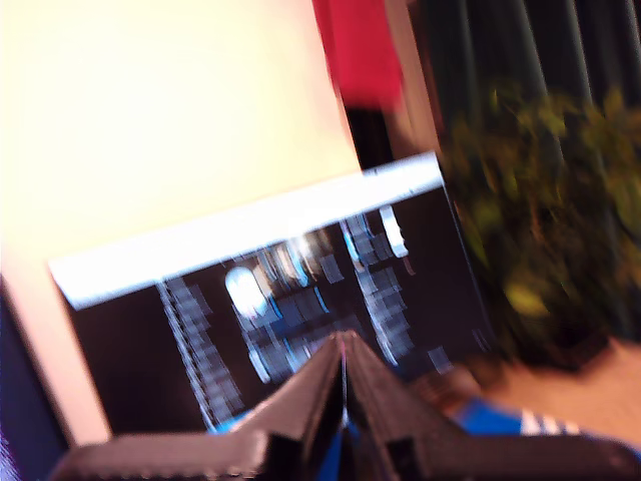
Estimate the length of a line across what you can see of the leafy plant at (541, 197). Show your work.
Physical size: about 44.5 cm
Endpoints: (541, 97), (541, 344)
Size in pixels = 344 - 97 = 247 px
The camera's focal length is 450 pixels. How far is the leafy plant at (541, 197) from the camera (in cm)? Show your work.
Depth = focal length * physical size / size in pixels = 450 * 44.5 / 247 = 81.1 cm
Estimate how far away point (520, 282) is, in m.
0.85
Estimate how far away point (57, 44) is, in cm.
59.6
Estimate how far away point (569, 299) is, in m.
0.83
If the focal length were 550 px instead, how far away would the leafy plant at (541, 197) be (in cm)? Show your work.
Depth = focal length * physical size / size in pixels = 550 * 44.5 / 247 = 99.1 cm
